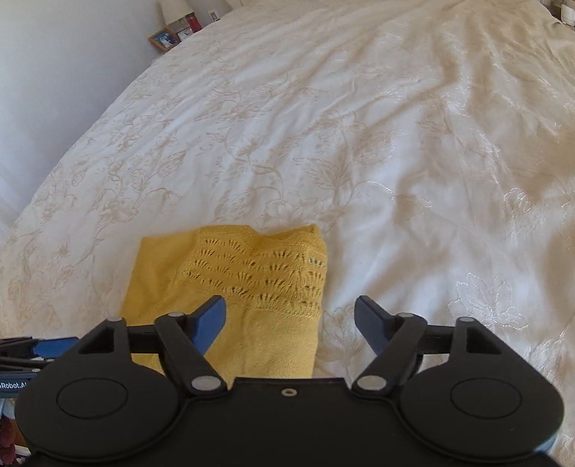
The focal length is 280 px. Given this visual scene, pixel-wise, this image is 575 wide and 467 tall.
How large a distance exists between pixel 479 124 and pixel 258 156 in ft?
0.960

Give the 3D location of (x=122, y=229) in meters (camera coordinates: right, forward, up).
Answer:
(-0.247, 0.368, 0.007)

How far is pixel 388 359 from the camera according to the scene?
0.065 meters

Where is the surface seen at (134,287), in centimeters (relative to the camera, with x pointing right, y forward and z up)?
(-16.6, 26.6, -5.8)

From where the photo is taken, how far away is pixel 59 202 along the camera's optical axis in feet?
1.625

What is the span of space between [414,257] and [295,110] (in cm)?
28.1

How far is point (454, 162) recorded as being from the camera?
25.6 centimetres

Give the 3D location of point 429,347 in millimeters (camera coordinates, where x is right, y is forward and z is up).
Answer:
(48, 81, -39)

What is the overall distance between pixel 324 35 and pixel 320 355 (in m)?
0.693

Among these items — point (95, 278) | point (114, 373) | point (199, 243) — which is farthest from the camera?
point (95, 278)

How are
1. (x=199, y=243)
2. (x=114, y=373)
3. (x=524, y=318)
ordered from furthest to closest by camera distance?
(x=199, y=243) → (x=524, y=318) → (x=114, y=373)

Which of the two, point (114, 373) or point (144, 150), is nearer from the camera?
point (114, 373)

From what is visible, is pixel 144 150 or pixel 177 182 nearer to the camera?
pixel 177 182

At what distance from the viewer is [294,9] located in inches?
30.32

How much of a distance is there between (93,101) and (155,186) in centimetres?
139.0

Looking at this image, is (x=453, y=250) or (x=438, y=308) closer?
(x=438, y=308)

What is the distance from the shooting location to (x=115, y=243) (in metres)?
0.356

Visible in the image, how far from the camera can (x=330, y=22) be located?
614mm

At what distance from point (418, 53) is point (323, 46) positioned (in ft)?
0.699

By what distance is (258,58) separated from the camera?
0.564 metres

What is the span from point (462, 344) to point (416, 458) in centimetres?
4.4

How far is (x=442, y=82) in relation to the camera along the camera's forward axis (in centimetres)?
34.0

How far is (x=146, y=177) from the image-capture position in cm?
41.9
